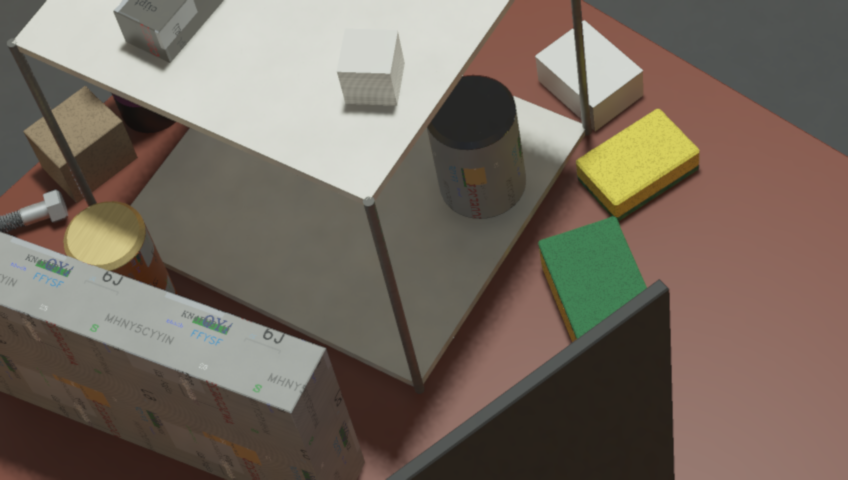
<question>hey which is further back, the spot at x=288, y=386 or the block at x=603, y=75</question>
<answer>The block at x=603, y=75.</answer>
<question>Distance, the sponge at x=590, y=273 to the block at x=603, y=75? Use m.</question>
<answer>0.20 m.</answer>
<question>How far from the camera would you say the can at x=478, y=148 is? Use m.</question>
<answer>1.49 m.</answer>
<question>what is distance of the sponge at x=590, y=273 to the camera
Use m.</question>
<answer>1.50 m.</answer>
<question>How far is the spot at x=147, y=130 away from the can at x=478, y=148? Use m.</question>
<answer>0.35 m.</answer>
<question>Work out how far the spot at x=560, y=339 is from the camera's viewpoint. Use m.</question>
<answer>1.52 m.</answer>
